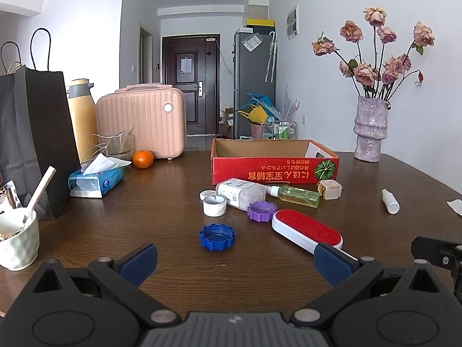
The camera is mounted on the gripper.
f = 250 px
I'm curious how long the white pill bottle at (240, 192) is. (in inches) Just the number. 4.0
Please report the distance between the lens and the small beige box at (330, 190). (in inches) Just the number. 20.7
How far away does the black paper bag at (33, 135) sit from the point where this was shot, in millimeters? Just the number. 353
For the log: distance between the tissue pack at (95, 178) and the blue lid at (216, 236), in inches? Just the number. 13.0
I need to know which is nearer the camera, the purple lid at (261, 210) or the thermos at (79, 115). purple lid
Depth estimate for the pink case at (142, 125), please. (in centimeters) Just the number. 74.1
